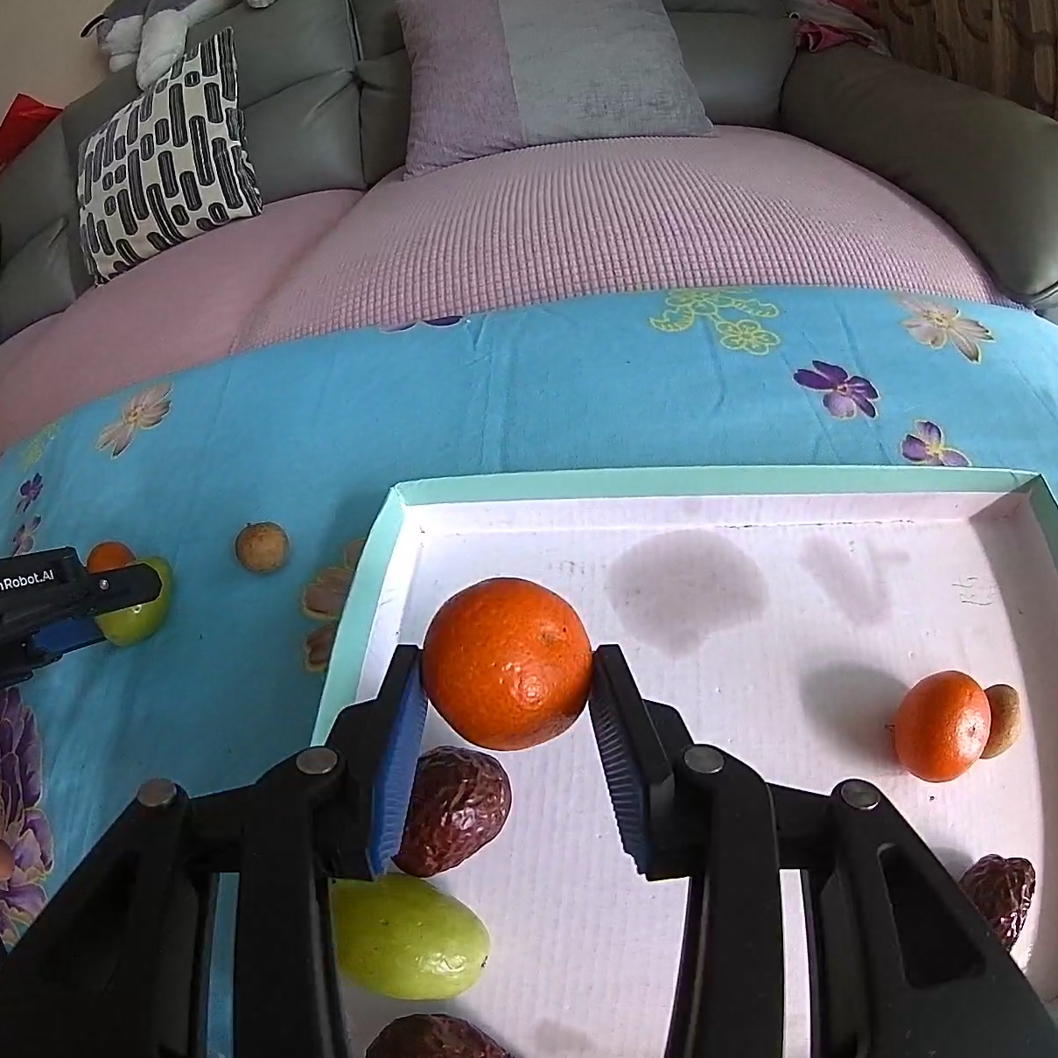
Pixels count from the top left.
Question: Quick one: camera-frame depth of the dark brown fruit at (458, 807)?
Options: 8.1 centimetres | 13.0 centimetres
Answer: 13.0 centimetres

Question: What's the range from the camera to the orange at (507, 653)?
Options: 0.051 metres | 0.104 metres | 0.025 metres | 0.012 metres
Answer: 0.104 metres

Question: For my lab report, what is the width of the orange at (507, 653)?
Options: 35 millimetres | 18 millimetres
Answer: 35 millimetres

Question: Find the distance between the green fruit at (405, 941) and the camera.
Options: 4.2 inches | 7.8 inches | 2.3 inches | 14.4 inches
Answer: 4.2 inches

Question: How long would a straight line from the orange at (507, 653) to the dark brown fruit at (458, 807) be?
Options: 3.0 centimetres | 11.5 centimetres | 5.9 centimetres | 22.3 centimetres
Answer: 5.9 centimetres

